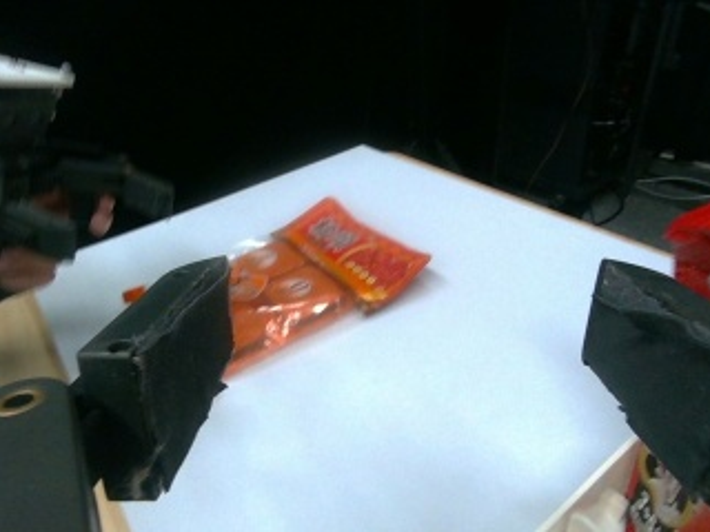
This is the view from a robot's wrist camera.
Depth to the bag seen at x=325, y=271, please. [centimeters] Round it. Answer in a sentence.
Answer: The range from the camera to the bag seen at x=325, y=271 is 47 cm.
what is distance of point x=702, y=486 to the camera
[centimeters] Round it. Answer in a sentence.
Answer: Point x=702, y=486 appears at a camera distance of 7 cm.
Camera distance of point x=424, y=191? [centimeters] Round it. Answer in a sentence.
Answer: The z-distance from the camera to point x=424, y=191 is 63 cm.
